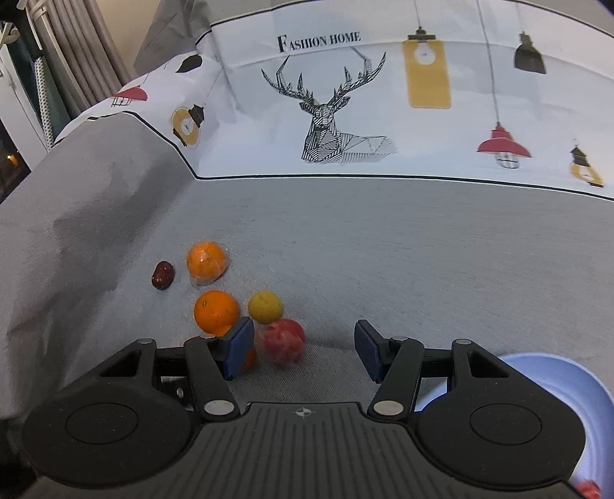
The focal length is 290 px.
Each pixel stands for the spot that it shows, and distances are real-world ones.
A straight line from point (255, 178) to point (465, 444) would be 36.4 cm long.
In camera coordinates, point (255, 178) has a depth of 36.3 cm.
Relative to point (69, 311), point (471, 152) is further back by 7.9 cm.
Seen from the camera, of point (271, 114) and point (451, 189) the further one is point (271, 114).
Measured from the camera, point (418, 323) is 19.9 cm away.
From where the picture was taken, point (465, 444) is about 4.1 cm away.
